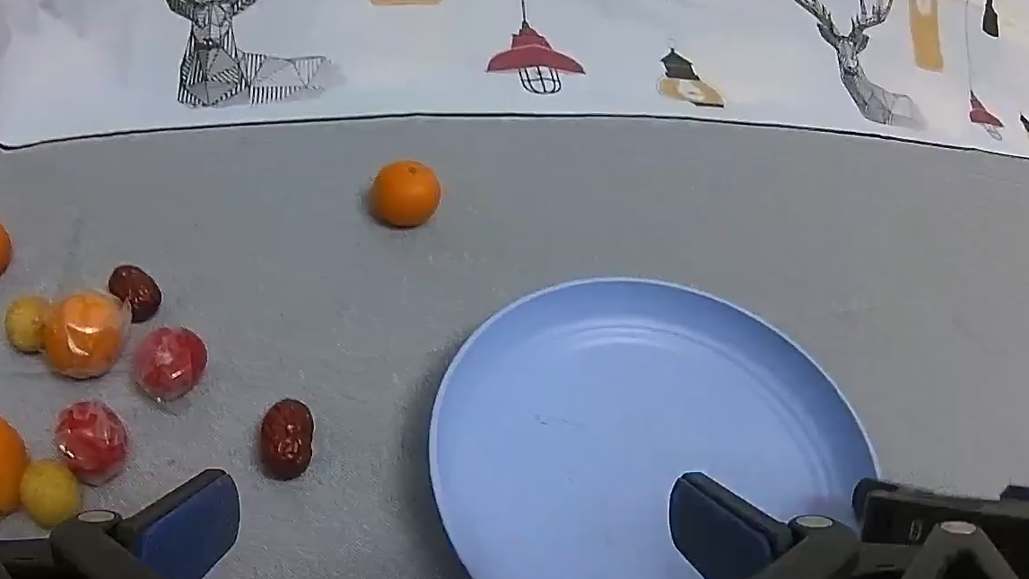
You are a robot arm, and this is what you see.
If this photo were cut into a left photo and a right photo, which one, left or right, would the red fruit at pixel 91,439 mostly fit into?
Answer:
left
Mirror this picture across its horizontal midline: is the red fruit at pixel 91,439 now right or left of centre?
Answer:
left
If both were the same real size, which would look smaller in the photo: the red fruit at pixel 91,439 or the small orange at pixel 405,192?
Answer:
the small orange
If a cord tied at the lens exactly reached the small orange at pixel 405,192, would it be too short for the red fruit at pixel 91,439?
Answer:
no
